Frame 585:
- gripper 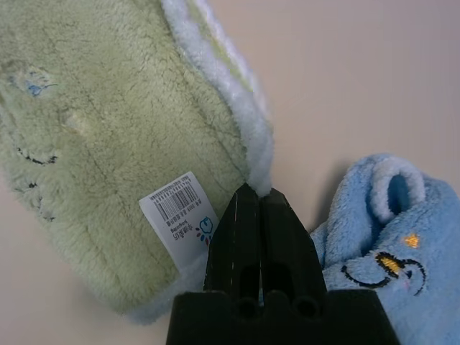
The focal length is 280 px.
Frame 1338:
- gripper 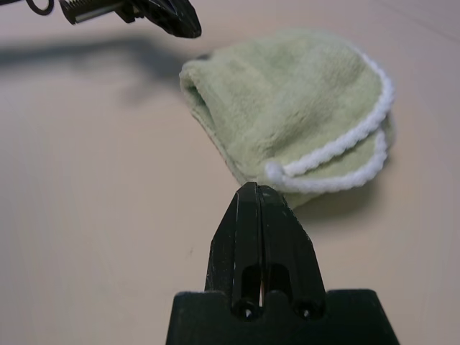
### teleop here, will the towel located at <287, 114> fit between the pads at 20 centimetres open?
Yes

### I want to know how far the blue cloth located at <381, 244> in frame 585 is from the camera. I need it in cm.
12.2 centimetres

